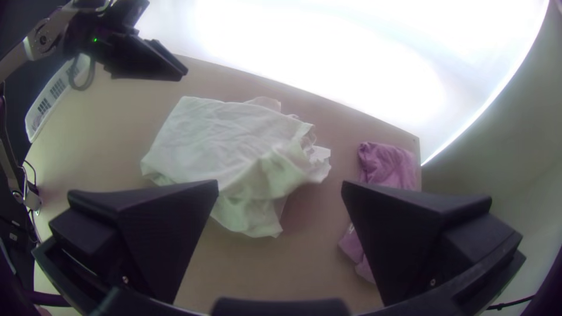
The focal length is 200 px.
pixel (431,155) to pixel (122,131) straight line (millimetres) = 1166
Euclidean pixel (189,270)–pixel (386,28) (millimetres) = 729
3D distance between pixel (245,258) and pixel (121,74) (millimetres) = 315
pixel (121,74) camera distance (millimetres) = 155
depth reading for pixel (122,131) (millimetres) = 379
lens-to-pixel (431,155) distance (millimetres) = 753
distance to pixel (386,28) minus distance to pixel (189,270) (millimetres) = 212
